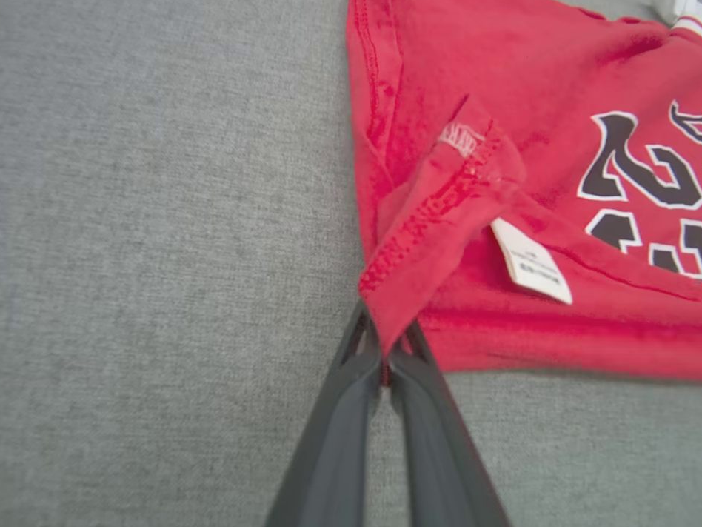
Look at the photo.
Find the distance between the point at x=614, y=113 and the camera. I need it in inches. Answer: 6.5 in
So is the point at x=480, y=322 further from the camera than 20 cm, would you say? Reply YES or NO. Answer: NO
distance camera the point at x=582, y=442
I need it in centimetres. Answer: 12.3 cm
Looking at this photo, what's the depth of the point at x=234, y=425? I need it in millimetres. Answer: 110 mm
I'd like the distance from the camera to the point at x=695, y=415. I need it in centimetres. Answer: 13.4 cm
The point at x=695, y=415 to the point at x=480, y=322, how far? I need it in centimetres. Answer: 11.3 cm
